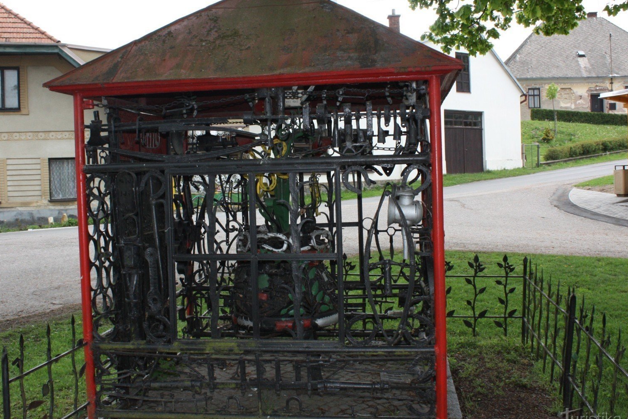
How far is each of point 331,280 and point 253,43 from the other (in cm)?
225

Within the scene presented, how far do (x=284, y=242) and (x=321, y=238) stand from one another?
64 centimetres

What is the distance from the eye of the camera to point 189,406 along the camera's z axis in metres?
4.61

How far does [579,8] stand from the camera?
904 cm

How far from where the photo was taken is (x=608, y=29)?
1950 inches

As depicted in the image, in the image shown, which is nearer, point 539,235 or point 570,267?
point 570,267

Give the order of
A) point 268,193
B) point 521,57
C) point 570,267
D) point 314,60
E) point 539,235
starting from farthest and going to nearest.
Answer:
1. point 521,57
2. point 539,235
3. point 570,267
4. point 268,193
5. point 314,60

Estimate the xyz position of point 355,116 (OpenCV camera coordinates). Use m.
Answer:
(0.29, -0.67, 4.33)

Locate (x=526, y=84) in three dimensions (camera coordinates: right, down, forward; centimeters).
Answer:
(1580, -928, 4513)

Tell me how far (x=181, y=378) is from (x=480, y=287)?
4617mm

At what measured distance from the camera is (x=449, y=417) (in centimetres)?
438

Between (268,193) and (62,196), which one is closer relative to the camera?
(268,193)

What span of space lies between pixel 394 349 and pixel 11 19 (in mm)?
22505

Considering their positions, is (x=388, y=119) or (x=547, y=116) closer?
(x=388, y=119)

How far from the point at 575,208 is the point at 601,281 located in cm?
883

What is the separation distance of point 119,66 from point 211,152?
0.86 metres

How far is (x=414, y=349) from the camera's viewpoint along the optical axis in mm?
3898

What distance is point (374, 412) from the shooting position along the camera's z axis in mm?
4362

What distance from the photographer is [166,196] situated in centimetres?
414

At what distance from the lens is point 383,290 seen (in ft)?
18.9

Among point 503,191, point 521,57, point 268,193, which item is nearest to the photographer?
point 268,193

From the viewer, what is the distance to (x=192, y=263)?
577cm

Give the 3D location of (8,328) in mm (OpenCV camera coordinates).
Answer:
(-3622, 1406, 7085)
